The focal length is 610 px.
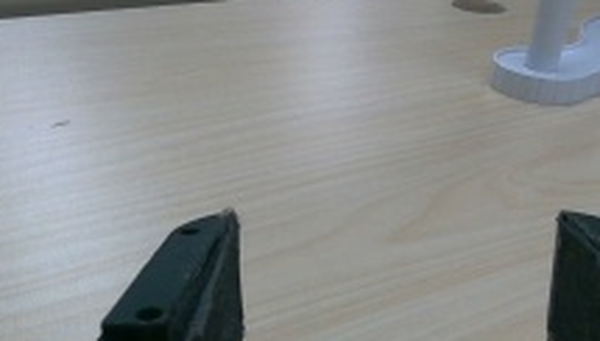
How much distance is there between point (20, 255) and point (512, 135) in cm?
22.8

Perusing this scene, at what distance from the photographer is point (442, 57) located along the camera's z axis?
0.412 meters

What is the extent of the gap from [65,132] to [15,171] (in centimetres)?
3.9

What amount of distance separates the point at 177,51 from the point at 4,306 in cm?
24.4

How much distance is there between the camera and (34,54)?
0.389m

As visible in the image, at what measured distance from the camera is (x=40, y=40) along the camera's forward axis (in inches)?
16.34

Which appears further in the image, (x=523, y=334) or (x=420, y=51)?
(x=420, y=51)

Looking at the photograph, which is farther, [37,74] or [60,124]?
[37,74]

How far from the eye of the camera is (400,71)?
384 mm

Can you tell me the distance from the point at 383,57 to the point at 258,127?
0.454 ft

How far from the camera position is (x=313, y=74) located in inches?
14.79

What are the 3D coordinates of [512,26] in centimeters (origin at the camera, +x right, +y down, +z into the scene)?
(17.1, -11.5, 48.4)

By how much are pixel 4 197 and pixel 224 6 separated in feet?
0.983

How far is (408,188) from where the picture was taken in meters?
0.256

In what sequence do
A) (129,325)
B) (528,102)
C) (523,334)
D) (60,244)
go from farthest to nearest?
(528,102)
(60,244)
(523,334)
(129,325)

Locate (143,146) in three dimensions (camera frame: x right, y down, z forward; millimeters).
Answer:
(-71, -10, 285)

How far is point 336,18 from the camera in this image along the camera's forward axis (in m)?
0.488

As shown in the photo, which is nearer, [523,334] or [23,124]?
[523,334]

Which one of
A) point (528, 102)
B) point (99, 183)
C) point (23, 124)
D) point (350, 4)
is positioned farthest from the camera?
point (350, 4)

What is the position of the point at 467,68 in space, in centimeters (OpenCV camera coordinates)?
(10.9, -6.6, 39.1)

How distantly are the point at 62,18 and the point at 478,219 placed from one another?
0.353 meters

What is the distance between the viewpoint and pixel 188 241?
0.295ft

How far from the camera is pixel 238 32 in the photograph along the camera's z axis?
1.456 ft
